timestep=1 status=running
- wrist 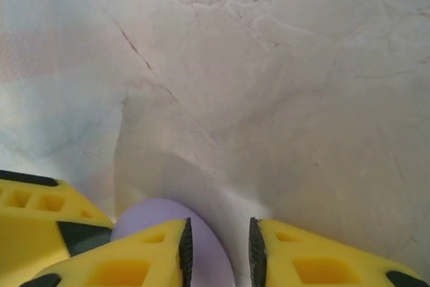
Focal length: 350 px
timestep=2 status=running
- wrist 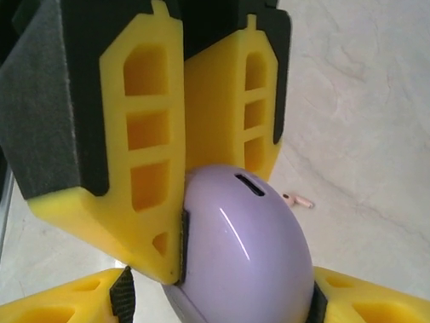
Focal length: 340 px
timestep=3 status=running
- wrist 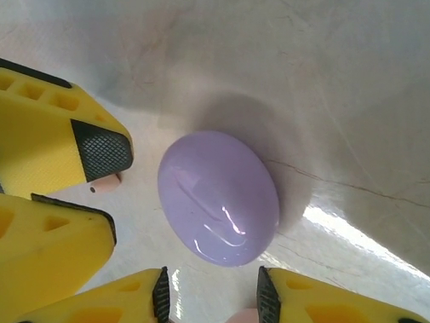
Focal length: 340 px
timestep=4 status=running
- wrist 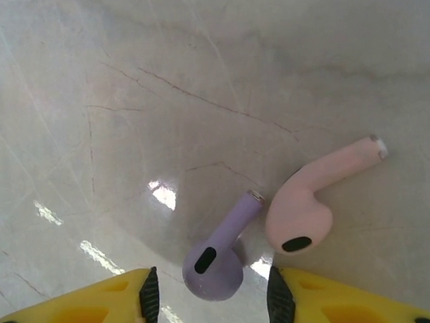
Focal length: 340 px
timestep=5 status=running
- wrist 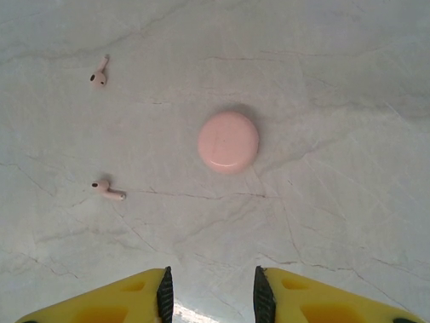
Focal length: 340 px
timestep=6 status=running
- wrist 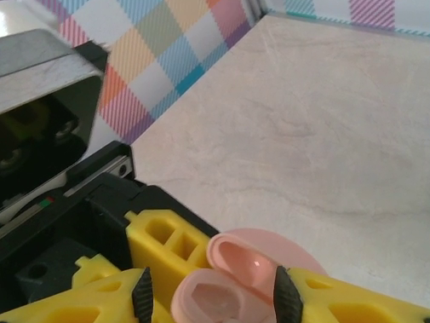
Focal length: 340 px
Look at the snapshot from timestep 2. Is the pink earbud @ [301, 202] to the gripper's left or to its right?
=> right
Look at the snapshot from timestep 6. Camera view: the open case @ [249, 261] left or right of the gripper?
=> right
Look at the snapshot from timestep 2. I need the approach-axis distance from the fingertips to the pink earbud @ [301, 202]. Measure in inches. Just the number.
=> 8.4
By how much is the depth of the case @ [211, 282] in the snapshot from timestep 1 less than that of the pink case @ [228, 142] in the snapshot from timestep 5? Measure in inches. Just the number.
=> 6.3
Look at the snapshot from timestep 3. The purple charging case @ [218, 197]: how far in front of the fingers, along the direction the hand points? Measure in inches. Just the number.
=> 0.8
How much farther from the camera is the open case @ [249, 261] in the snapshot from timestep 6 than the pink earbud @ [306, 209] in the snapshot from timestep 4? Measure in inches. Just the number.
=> 1.2
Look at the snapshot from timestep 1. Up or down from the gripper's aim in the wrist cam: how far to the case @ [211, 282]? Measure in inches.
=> 0.8 down
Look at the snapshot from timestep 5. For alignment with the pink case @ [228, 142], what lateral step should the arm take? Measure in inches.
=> 0.6 right
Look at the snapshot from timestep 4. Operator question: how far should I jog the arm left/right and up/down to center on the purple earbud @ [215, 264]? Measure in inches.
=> 0.0 right, 0.4 up
